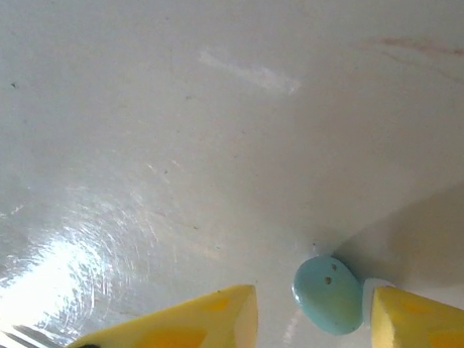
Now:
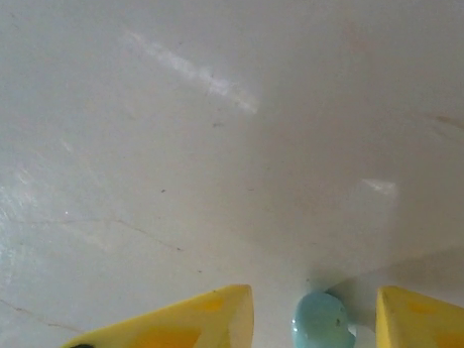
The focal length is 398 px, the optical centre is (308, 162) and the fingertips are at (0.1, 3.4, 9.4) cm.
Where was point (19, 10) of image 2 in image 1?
[17, 27]
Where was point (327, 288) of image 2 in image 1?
[333, 249]
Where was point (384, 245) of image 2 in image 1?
[375, 195]
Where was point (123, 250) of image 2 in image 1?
[151, 235]
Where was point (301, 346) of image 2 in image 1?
[308, 313]
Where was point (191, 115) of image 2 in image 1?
[166, 93]
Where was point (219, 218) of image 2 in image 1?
[218, 191]
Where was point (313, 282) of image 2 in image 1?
[318, 245]
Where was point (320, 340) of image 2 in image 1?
[325, 307]
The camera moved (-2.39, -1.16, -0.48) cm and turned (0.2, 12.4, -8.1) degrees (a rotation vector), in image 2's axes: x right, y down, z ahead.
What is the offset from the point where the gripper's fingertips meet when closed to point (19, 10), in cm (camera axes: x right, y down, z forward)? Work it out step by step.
Match in image 1: (17, 27)
Lens distortion: small
Without the rotation = (17, 27) rotated by (-0.2, -12.4, 8.1) degrees = (-113, -55)
Disparity in x = -113 - 19 = -132 px
Pixels from centre = -113 - 308 = -421 px
Depth = (focal length * move right - pixels from centre * move ahead) / disparity = (398 * (-2.39) - (-421) * (-0.48)) / (-132) = (-951.22 - 202.08) / (-132) = -1153.3 / (-132) = 8.7 cm
Right of the camera = (x - centre x) * depth / focal length = (19 - 308) * 8.7 / 398 = -6.3 cm
Down from the camera = (y - centre y) * depth / focal length = (10 - 162) * 8.7 / 398 = -3.3 cm
Offset = (right, down, depth) - fingertips = (-6.3, -3.3, 8.7) - (0.1, 3.4, 9.4) = (-6.4, -6.7, -0.7) cm
Between the fingers? no
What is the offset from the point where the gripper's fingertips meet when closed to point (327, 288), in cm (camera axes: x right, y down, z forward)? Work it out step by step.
Match in image 1: (333, 249)
Lens distortion: small
Without the rotation = (333, 249) rotated by (-0.2, -12.4, 8.1) degrees = (234, 248)
Disparity in x = 234 - 327 = -93 px
Pixels from centre = 234 - 308 = -74 px
Depth = (focal length * move right - pixels from centre * move ahead) / disparity = (398 * (-2.39) - (-74) * (-0.48)) / (-93) = (-951.22 - 35.52) / (-93) = -986.74 / (-93) = 10.6 cm
Right of the camera = (x - centre x) * depth / focal length = (327 - 308) * 10.6 / 398 = 0.5 cm
Down from the camera = (y - centre y) * depth / focal length = (288 - 162) * 10.6 / 398 = 3.4 cm
Offset = (right, down, depth) - fingertips = (0.5, 3.4, 10.6) - (0.1, 3.4, 9.4) = (0.4, 0.0, 1.2) cm
Between the fingers? maybe
